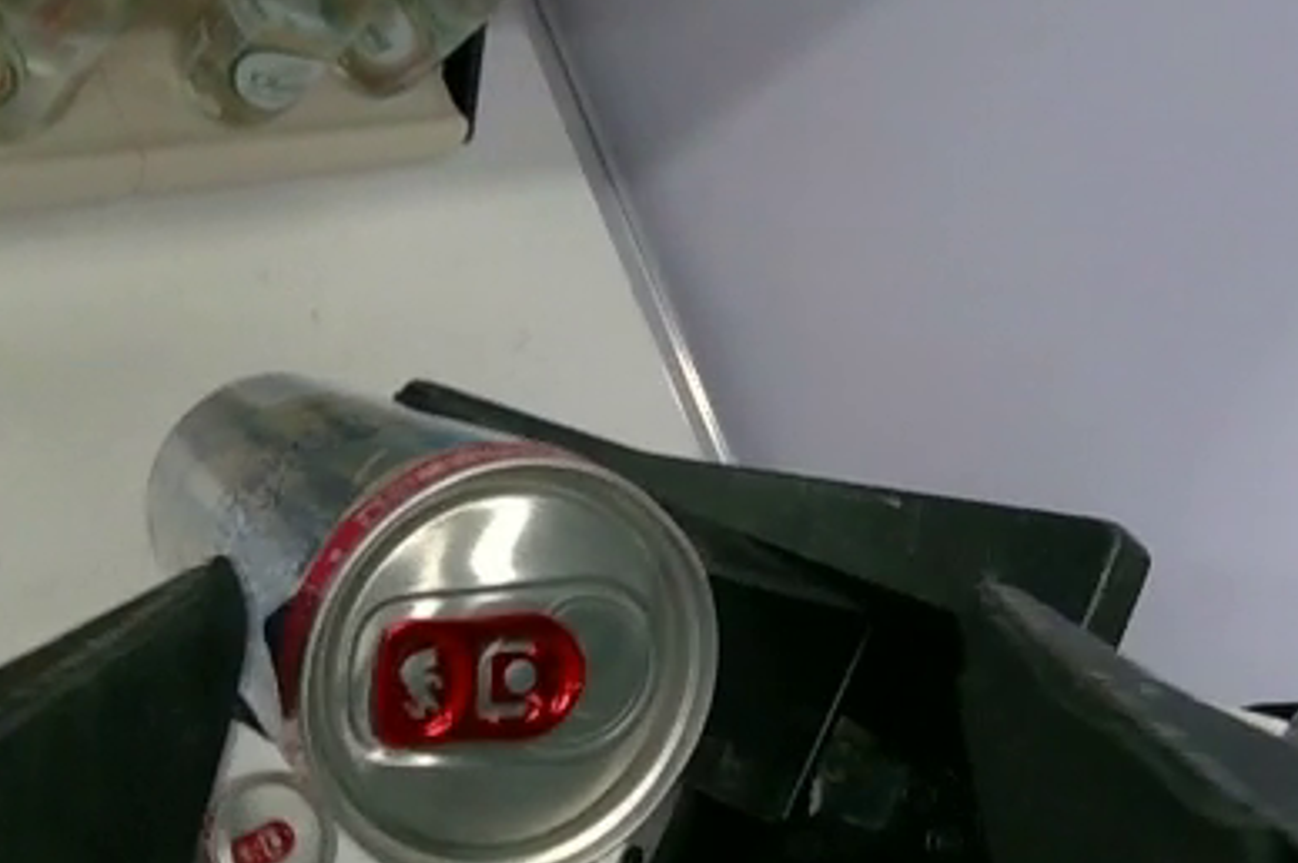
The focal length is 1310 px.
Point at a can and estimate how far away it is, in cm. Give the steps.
Pixel: (483, 610)
Opposite edges: (360, 845), (474, 429)
Size in pixels = sqrt((474 - 360)^2 + (845 - 429)^2) = 431 px
Real size: about 4.8 cm
Depth = focal length * real size / size in pixels = 1310 * 4.8 / 431 = 14.6 cm
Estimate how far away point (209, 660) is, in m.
0.137
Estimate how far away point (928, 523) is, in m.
0.207
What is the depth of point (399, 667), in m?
0.143
